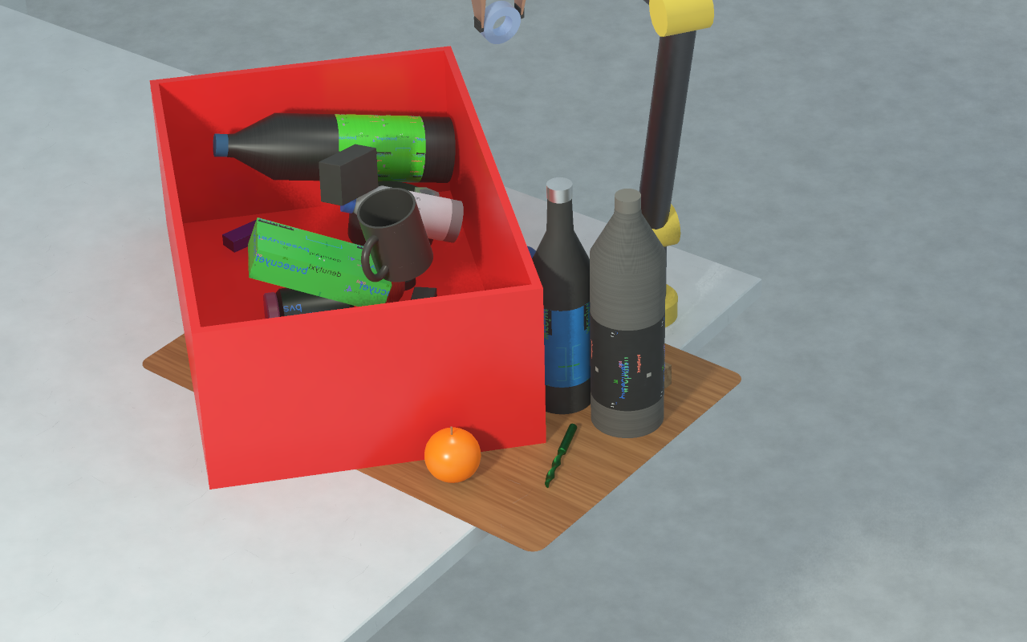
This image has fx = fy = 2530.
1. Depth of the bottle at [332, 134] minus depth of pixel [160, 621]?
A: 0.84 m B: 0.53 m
B
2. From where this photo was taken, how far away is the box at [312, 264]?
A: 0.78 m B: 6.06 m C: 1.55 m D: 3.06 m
D
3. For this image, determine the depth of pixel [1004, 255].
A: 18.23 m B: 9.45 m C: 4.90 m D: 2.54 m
C
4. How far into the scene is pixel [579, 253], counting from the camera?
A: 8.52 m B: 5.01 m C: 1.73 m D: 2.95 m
D
